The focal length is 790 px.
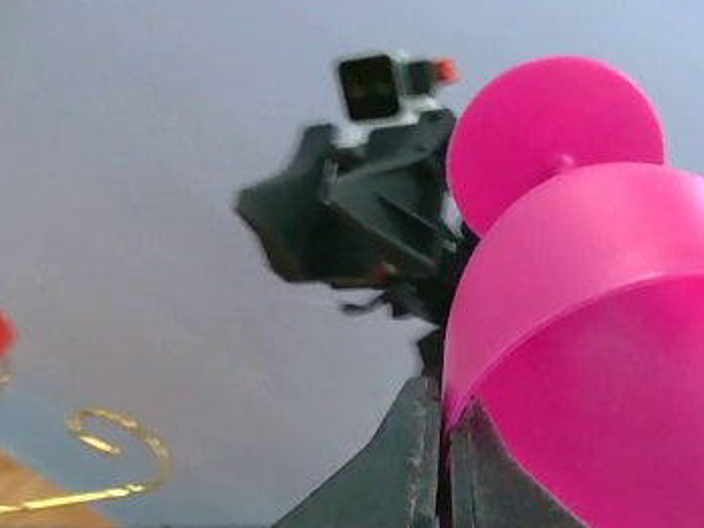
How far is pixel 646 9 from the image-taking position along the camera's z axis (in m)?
0.718

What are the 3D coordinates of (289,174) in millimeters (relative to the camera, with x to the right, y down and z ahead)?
(-33, -49, 443)

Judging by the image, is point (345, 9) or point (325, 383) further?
point (325, 383)

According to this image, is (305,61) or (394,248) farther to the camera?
(305,61)

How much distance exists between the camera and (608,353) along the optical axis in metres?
0.178

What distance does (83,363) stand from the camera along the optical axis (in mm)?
893

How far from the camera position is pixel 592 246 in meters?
0.128

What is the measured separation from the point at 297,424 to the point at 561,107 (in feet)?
2.174

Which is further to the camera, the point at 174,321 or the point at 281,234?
the point at 174,321

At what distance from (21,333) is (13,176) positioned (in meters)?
0.170

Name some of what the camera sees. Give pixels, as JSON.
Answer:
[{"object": "pink wine glass", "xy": [680, 359]}]

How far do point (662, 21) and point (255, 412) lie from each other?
57.6cm

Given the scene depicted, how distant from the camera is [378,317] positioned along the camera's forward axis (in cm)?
82.4

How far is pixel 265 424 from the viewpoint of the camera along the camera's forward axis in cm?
87.3

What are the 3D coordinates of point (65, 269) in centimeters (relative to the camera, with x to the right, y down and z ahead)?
(-30.1, 0.7, 87.5)

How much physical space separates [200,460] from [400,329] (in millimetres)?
274

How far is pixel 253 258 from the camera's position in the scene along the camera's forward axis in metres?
0.842

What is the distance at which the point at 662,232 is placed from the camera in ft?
0.399
